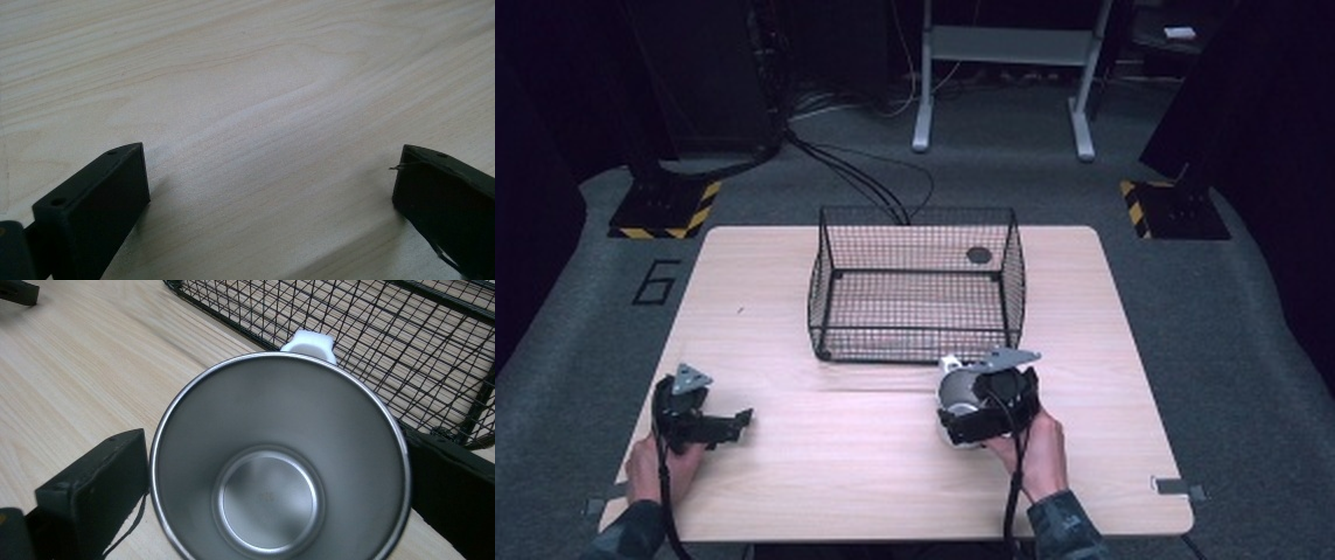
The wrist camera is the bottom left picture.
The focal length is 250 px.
Of pixel (491,395) and pixel (477,441), the one sitting further away is pixel (491,395).
Relative to the camera, pixel (58,401) sits at a depth of 0.220m.
From the viewpoint of this photo, pixel (397,418) is 0.196m away.
Going straight from pixel (397,418) to pixel (207,305) covers 0.210m.
Pixel (456,469) has a depth from the camera of 0.064m.
The 3D distance between pixel (491,395) and pixel (456,469) comes to 0.200m.
